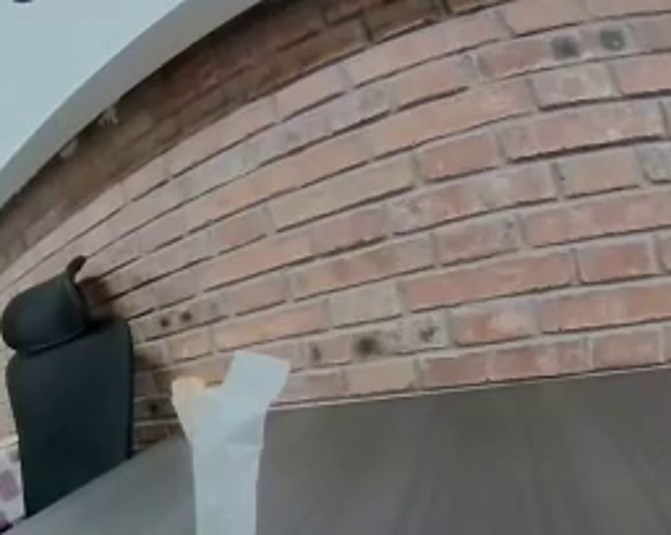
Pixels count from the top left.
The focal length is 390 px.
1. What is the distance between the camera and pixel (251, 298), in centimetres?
65.4 cm
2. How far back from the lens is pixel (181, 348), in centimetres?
70.4 cm
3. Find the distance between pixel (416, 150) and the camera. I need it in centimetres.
57.6 cm
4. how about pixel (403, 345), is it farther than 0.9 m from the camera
no
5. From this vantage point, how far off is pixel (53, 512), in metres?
0.332 m
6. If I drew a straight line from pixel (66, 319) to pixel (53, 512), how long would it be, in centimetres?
41.4 cm
